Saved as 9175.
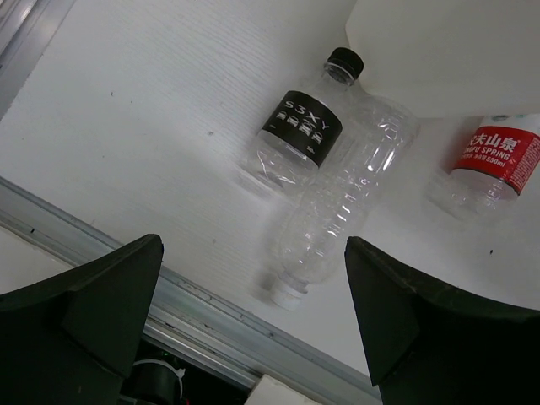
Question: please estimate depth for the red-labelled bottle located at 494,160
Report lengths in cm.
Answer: 31 cm

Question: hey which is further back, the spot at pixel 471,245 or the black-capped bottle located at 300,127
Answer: the spot at pixel 471,245

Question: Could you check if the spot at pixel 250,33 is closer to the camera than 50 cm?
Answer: yep

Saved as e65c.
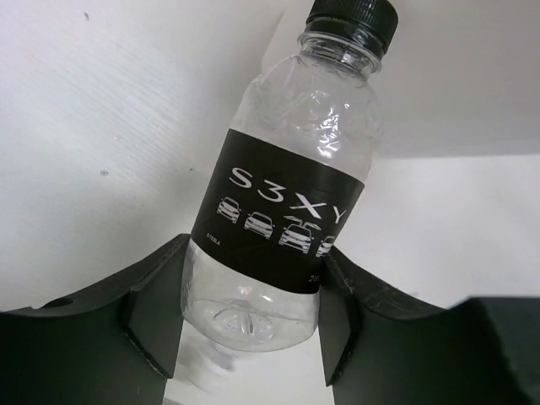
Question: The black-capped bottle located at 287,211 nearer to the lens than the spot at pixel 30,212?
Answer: yep

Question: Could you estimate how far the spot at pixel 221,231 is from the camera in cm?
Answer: 11 cm

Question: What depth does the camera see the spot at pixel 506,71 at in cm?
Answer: 13 cm

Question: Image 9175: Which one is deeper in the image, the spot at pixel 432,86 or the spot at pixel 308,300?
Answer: the spot at pixel 308,300

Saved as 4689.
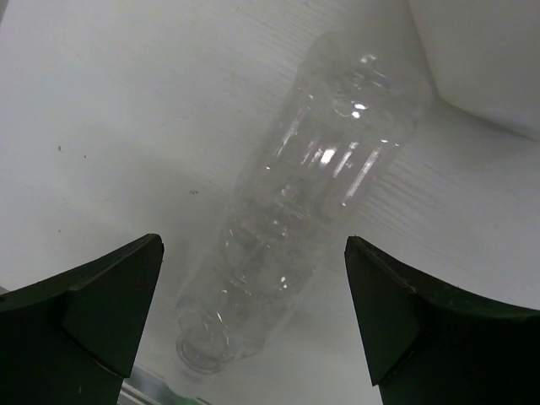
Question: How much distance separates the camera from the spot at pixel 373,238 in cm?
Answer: 21 cm

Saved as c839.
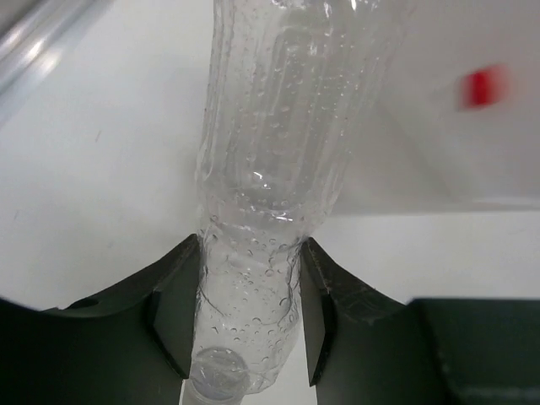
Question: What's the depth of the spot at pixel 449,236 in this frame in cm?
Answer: 50 cm

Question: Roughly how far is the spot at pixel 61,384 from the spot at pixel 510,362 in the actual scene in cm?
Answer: 6 cm

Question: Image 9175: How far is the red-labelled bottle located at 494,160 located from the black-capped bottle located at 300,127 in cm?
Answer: 20 cm

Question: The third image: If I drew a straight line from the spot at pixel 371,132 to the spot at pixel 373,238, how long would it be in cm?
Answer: 7 cm

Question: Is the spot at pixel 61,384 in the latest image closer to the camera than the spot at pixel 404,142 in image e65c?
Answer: yep

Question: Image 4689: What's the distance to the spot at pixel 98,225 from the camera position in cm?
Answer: 22 cm

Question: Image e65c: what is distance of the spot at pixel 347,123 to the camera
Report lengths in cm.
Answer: 11 cm

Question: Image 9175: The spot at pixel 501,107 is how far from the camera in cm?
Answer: 22 cm

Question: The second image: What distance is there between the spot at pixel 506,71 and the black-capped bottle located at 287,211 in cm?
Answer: 11 cm

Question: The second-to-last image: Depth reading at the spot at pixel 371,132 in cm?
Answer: 20 cm

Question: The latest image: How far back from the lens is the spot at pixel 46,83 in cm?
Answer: 37 cm

